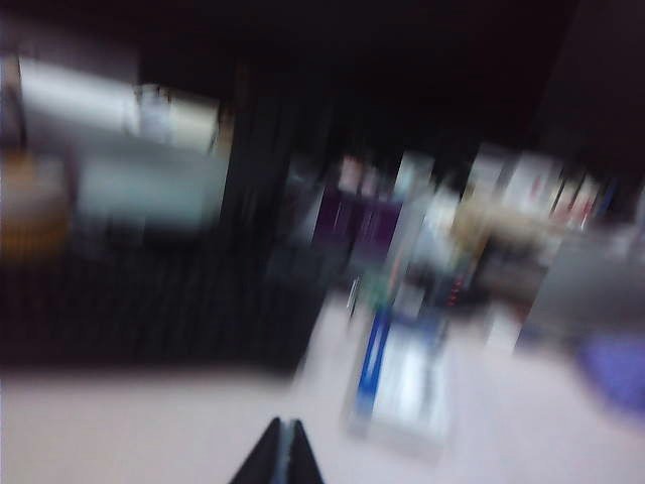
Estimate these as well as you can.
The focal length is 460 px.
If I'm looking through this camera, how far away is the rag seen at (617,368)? ~60.7 centimetres
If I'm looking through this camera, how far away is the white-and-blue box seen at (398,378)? ~51.0 centimetres
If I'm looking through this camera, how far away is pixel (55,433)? ~37.2 centimetres
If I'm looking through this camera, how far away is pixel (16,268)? ~46.3 centimetres
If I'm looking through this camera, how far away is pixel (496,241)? ~72.1 centimetres
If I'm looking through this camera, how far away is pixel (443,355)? ~57.6 centimetres
